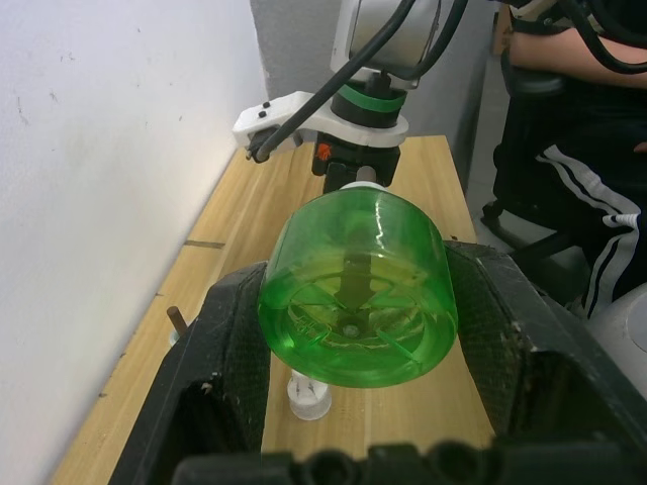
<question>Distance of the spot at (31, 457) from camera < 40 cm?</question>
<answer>Yes.</answer>
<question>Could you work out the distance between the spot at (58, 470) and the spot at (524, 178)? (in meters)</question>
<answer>0.894</answer>
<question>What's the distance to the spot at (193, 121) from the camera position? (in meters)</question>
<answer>0.418</answer>
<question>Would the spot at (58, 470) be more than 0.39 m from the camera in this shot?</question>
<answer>No.</answer>
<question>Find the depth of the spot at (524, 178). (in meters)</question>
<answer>0.845</answer>
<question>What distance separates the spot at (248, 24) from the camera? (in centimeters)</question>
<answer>58.4</answer>
